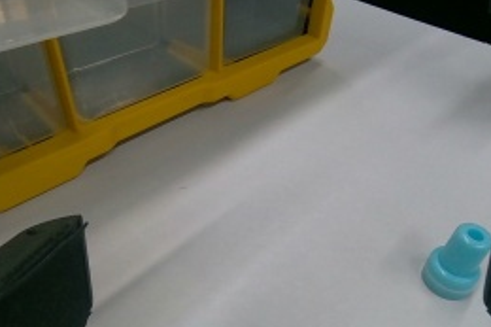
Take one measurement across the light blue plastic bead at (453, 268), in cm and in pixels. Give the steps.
Physical size ≈ 4.1 cm
Edge pixels: (440, 296), (475, 225)
Size in pixels = √((475 - 440)² + (296 - 225)²) = 79 px
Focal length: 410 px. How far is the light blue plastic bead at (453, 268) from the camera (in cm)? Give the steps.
Depth = focal length · physical size / size in pixels = 410 · 4.1 / 79 = 21.3 cm
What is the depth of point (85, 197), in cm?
24.6
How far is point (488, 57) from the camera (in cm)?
43.5
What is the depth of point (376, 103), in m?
0.350
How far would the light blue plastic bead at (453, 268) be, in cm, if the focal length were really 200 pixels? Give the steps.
Depth = focal length · physical size / size in pixels = 200 · 4.1 / 79 = 10.4 cm
